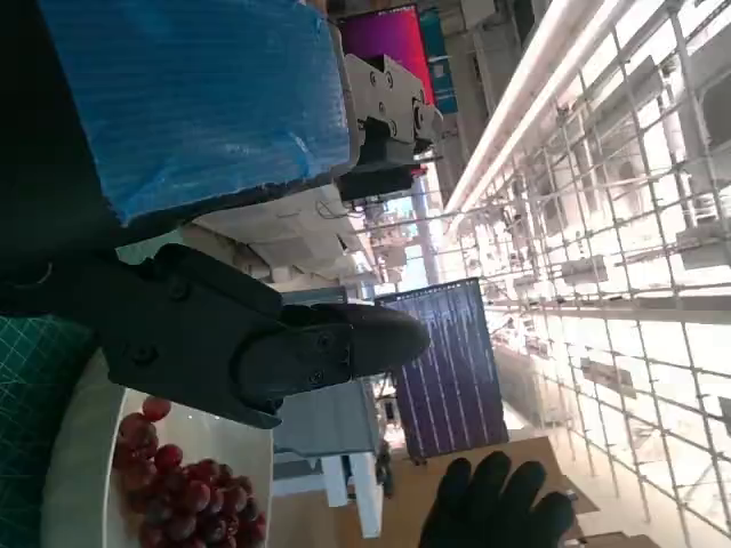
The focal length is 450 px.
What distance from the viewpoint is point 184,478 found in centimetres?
29.2

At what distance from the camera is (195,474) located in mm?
300

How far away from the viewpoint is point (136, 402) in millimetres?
312

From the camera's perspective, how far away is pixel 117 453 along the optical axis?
0.28m

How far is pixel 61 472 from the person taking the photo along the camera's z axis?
0.22 m

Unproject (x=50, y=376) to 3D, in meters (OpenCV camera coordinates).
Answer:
(-0.178, 0.057, 0.253)

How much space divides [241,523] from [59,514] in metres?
0.15

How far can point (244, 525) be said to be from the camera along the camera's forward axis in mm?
336

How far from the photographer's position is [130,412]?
30.1cm

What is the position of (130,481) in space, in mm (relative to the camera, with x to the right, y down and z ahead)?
(-148, 129, 281)

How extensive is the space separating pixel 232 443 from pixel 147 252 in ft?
0.67

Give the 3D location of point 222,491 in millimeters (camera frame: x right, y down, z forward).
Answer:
(-99, 150, 311)

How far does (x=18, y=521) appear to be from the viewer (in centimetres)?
21.6

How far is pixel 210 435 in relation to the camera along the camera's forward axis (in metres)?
0.43

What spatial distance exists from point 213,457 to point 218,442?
1.5 centimetres
